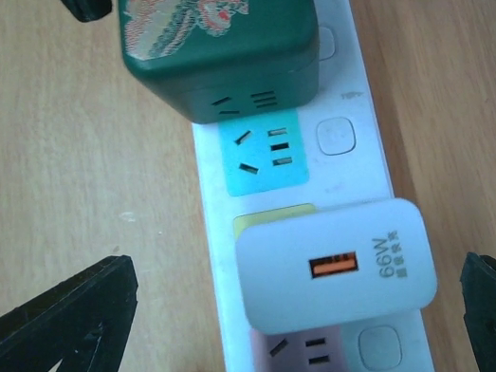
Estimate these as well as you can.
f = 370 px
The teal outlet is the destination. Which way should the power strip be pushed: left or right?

left

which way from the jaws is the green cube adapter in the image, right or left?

left

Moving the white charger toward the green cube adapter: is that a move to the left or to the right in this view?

left

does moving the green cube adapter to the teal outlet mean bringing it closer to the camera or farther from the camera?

farther

